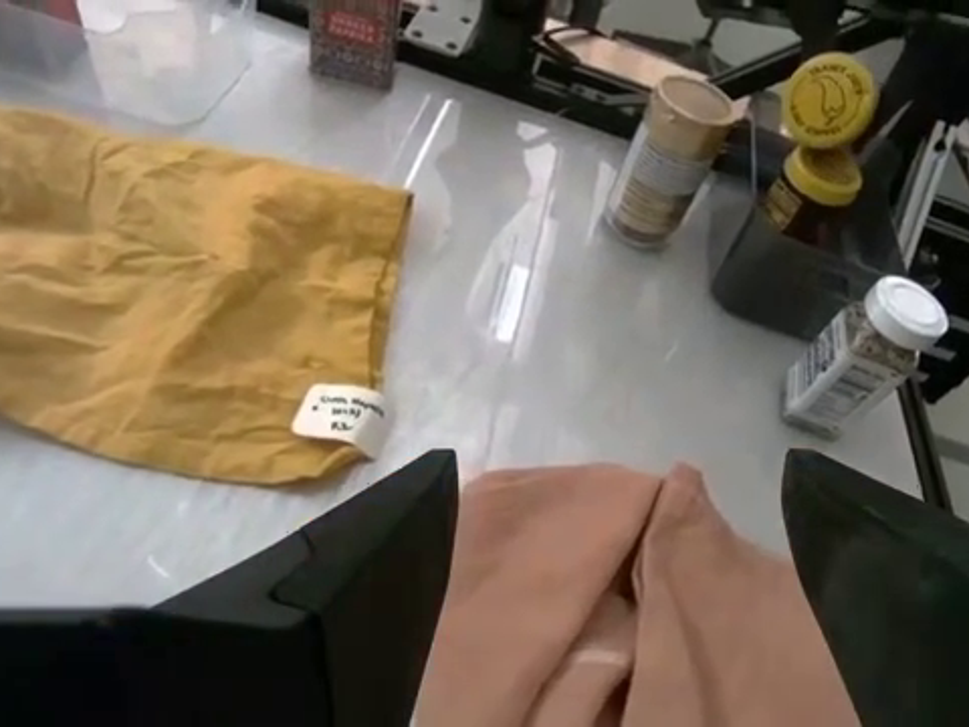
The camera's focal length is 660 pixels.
To grasp the tan-lidded jar at 677,142, the gripper must open about 5.4 cm.
The object referred to as the tan-lidded jar at 677,142 is roughly 12.1 cm long.
Edge to edge, the white-lidded jar at 856,362 spans 5.1 cm.
A gripper closing on the lid at 907,312 needs an opening of about 4.4 cm.
Measured end to end, the white-lidded jar at 856,362 is approximately 11.2 cm.
